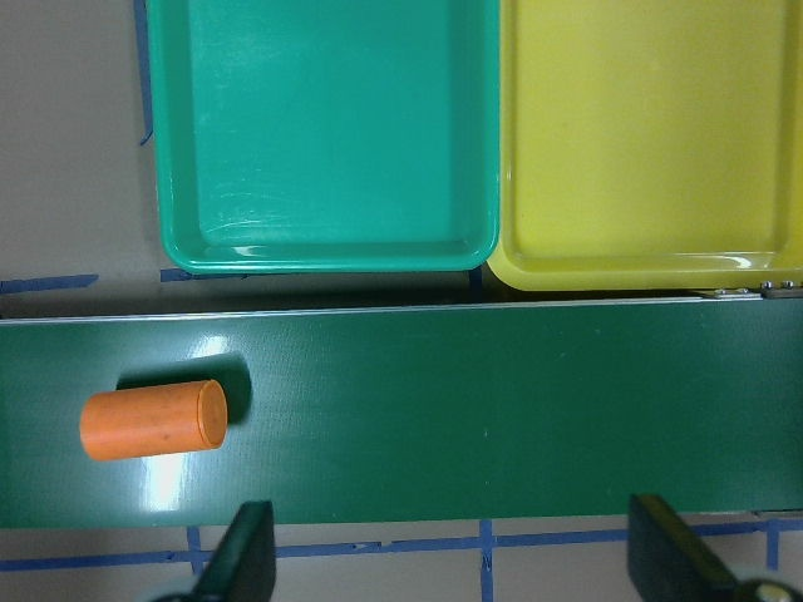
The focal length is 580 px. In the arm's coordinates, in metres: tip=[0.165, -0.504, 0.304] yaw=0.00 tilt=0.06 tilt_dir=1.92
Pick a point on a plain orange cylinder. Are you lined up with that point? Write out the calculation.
Plain orange cylinder: pixel (182, 417)
Where the gripper would land: (430, 367)
Offset right in the image: about -0.161 m
Offset up in the image: about -0.025 m
Image right, in the arm's axes = (cos(yaw), sin(yaw)) = (cos(0.00), sin(0.00)) = (1.000, 0.000)
Image up, in the arm's axes = (-sin(yaw), cos(yaw)) = (0.000, 1.000)
Move = offset right * image right + offset up * image up = -0.161 * (1.000, 0.000) + (-0.025) * (0.000, 1.000) = (-0.161, -0.025) m
New position = tip + move = (0.165, -0.504) + (-0.161, -0.025) = (0.004, -0.529) m
Distance to move = sqrt((-0.161)^2 + (-0.025)^2) = 0.163 m
Lined up (within 0.02 m)? 0.163 >= 0.02, so no
